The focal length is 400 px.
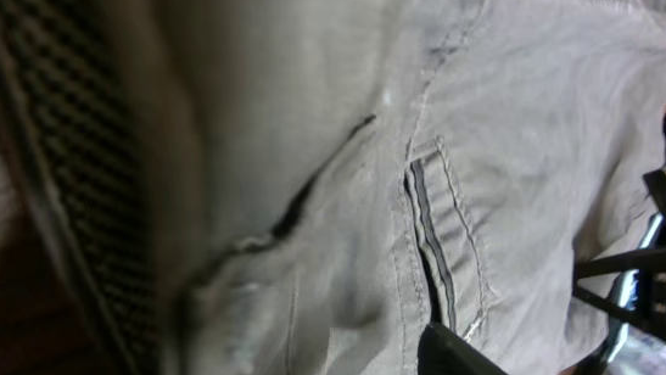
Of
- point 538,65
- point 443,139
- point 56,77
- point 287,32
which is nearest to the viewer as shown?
point 56,77

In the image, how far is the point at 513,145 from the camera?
19.5 cm

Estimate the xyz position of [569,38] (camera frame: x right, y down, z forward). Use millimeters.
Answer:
(126, -80, 216)

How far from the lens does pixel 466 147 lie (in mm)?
165

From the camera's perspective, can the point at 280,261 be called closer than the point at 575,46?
Yes

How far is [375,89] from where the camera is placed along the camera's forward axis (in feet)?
0.387

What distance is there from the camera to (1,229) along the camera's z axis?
62mm

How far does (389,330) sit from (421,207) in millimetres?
49

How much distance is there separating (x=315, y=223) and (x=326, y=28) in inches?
2.02

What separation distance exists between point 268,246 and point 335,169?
2.9cm

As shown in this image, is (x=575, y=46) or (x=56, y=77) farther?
(x=575, y=46)

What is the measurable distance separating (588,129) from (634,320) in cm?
13.8

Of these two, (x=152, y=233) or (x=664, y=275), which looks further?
(x=664, y=275)

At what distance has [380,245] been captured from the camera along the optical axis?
0.138 m

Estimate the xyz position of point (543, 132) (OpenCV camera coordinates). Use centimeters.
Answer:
(11.5, -3.0, 22.1)

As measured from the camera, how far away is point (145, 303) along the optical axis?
80 millimetres

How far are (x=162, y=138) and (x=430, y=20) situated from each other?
0.093 meters

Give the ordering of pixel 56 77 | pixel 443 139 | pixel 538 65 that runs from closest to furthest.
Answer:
pixel 56 77 < pixel 443 139 < pixel 538 65

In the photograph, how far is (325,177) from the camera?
0.110 meters

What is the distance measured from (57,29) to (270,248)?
0.063 m

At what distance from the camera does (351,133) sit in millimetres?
114

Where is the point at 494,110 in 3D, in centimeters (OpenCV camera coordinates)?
(7.0, -3.4, 17.5)

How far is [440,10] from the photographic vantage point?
0.424 ft
